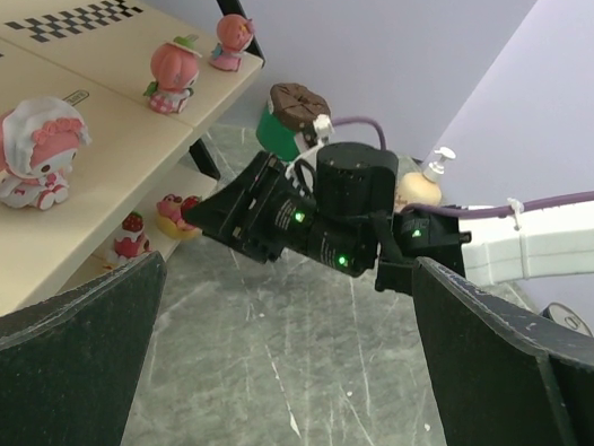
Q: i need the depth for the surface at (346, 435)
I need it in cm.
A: 49.2
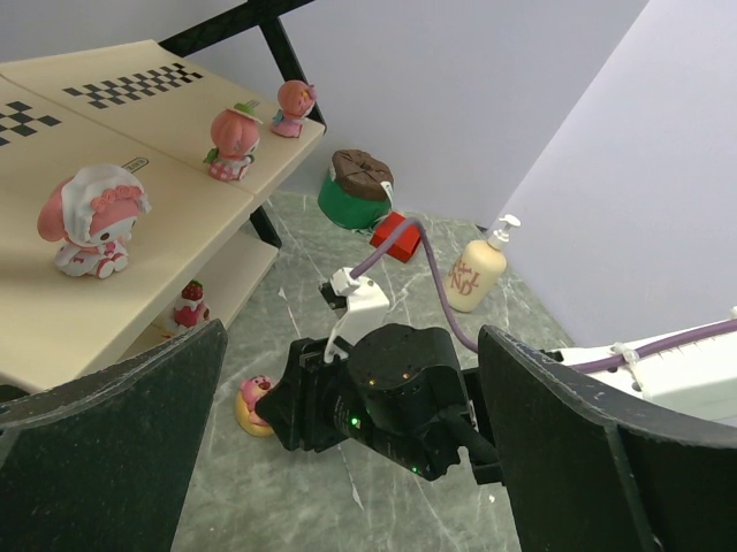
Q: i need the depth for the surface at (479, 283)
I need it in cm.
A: 77.7
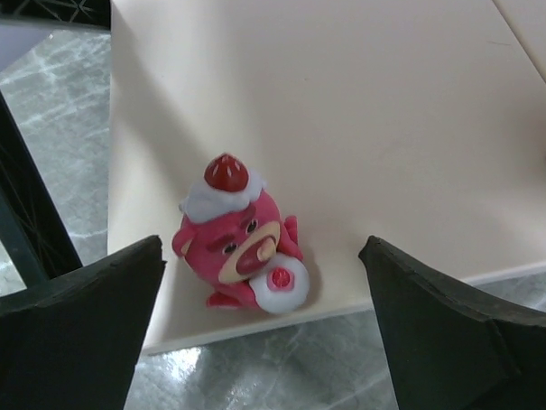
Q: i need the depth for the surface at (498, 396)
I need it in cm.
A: 6.4
